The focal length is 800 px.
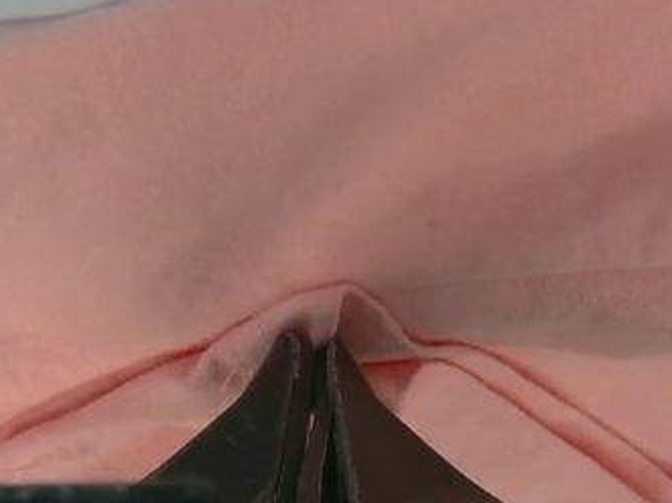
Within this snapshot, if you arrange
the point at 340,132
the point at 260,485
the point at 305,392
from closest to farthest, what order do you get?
the point at 260,485 < the point at 305,392 < the point at 340,132

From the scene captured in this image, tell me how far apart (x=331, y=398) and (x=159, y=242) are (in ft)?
0.177

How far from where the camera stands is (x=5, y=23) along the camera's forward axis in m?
0.131

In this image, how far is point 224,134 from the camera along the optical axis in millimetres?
134

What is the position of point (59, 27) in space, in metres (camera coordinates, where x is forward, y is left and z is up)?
(0.128, 0.045, 0.036)

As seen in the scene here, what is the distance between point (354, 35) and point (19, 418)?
109 mm

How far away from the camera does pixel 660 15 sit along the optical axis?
0.399 feet

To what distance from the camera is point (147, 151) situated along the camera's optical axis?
136 millimetres

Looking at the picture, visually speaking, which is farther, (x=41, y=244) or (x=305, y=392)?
(x=41, y=244)

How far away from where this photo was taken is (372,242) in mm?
145

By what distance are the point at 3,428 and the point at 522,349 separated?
112 mm

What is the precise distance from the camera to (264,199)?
5.56 inches

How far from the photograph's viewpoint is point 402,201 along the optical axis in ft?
0.459

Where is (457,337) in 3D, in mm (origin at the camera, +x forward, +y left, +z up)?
(155, -24, -17)

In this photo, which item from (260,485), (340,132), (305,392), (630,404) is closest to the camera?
(260,485)

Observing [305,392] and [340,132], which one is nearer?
[305,392]

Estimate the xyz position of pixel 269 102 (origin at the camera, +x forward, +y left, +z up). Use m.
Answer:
(0.131, 0.011, 0.024)

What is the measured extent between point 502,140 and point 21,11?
0.083 meters

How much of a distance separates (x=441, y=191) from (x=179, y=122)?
46 millimetres

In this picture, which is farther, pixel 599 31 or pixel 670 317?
pixel 670 317

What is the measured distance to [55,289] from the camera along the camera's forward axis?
5.97 inches

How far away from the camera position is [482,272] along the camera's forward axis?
149mm

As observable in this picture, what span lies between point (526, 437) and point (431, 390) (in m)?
0.024
